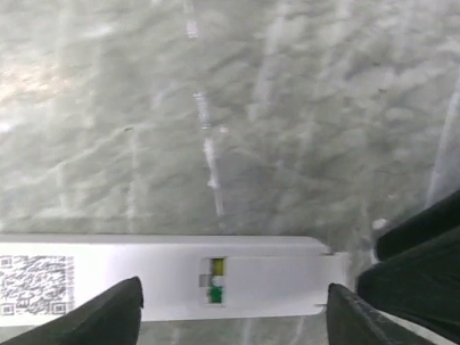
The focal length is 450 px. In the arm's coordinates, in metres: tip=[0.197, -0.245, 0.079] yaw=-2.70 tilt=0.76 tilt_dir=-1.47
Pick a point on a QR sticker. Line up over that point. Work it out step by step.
QR sticker: at (37, 284)
Where the gripper would land: (204, 260)
Offset right in the picture ≈ -0.068 m
Offset up in the picture ≈ -0.006 m
Picture right, in the arm's axes = (cos(yaw), sin(yaw)) = (cos(-2.70), sin(-2.70)) = (-0.904, -0.427)
Picture up, in the arm's axes = (-sin(yaw), cos(yaw)) = (0.427, -0.904)
Move = offset right × picture right + offset up × picture up = -0.068 × (-0.904, -0.427) + (-0.006) × (0.427, -0.904) = (0.059, 0.034) m
Goal = tip + move = (0.197, -0.245) + (0.059, 0.034) = (0.256, -0.211) m
Distance to move = √(0.059² + 0.034²) = 0.068 m
Already lined up (within 0.02 m)? 0.068 ≥ 0.02, so no
